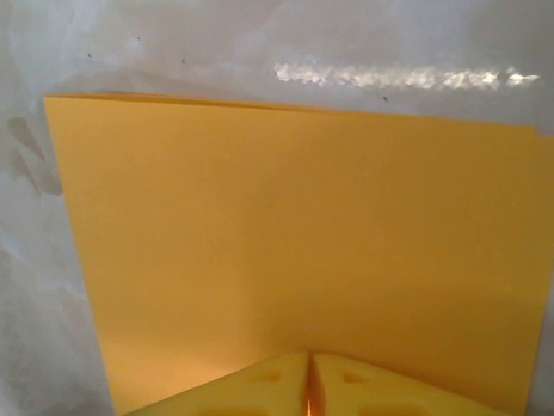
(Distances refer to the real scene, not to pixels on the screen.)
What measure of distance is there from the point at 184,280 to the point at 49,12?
0.066 m

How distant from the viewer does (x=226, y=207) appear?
8.9cm

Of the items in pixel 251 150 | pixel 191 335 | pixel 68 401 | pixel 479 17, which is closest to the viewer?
pixel 479 17

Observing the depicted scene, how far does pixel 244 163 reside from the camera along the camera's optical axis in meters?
0.084

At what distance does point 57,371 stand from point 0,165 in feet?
0.216

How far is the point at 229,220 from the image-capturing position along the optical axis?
0.090m

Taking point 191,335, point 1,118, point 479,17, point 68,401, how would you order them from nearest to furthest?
point 479,17 < point 191,335 < point 1,118 < point 68,401

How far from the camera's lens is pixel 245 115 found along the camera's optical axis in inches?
3.21

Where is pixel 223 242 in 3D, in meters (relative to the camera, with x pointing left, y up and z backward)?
(0.010, -0.007, -0.093)

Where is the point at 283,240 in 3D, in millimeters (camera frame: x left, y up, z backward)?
(-1, -6, -84)

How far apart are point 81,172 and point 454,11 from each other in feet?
0.286

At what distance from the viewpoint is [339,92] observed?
0.238ft

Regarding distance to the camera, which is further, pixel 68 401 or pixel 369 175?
pixel 68 401

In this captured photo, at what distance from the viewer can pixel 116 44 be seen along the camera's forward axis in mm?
97

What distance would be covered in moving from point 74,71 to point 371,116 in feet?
0.235

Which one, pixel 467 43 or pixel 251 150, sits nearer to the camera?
pixel 467 43

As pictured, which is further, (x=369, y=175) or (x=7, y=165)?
(x=7, y=165)

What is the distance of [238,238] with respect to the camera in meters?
0.090

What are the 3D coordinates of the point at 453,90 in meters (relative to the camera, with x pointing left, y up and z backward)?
(-0.024, 0.016, -0.063)

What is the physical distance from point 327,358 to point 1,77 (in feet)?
0.350

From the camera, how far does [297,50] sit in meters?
0.075

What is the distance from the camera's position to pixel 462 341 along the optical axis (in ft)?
0.238

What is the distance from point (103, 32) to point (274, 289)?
6.3 cm
